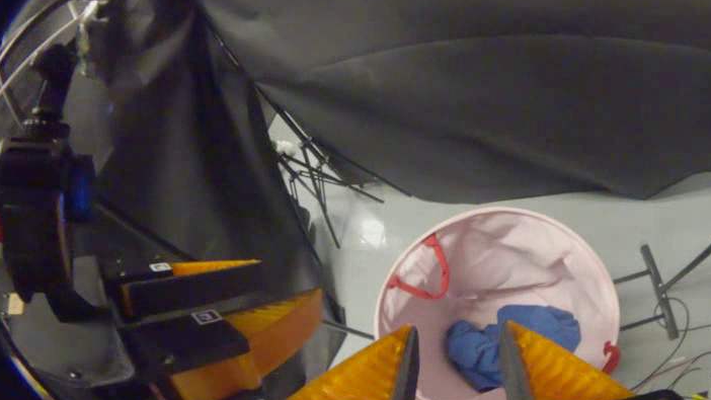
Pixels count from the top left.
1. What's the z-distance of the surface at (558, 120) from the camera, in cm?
I'd estimate 57.0 cm.
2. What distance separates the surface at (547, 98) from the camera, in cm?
I'd estimate 53.3 cm.
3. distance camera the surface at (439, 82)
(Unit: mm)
Roughly 607 mm from the viewpoint.
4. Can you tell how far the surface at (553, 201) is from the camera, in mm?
885 mm or so.
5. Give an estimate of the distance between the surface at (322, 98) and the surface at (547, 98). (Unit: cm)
My estimate is 51.1 cm.
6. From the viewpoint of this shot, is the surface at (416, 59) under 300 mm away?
no
